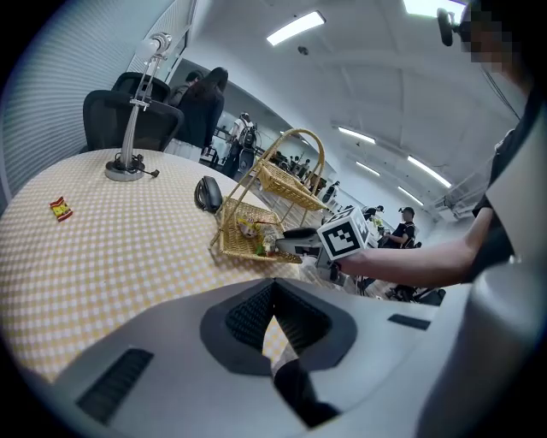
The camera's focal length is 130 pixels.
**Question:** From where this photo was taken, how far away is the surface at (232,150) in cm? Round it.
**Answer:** 225 cm

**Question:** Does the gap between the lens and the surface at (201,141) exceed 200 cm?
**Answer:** No

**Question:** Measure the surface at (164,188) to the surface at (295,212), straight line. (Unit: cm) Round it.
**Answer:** 340 cm

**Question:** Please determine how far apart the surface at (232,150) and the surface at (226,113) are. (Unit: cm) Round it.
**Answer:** 213 cm

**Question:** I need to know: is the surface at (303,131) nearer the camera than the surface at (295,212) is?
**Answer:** Yes

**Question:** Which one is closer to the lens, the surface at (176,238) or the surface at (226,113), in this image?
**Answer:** The surface at (176,238)

